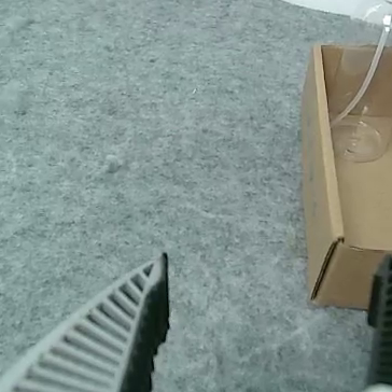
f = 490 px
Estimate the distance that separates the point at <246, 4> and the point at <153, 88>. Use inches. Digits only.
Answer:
5.8
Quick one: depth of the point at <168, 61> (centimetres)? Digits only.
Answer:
36.3
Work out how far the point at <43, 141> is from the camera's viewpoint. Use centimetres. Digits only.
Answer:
29.5
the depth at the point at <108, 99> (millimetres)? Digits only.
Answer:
327
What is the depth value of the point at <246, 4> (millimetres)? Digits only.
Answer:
424
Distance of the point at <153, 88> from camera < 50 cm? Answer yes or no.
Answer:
Yes.
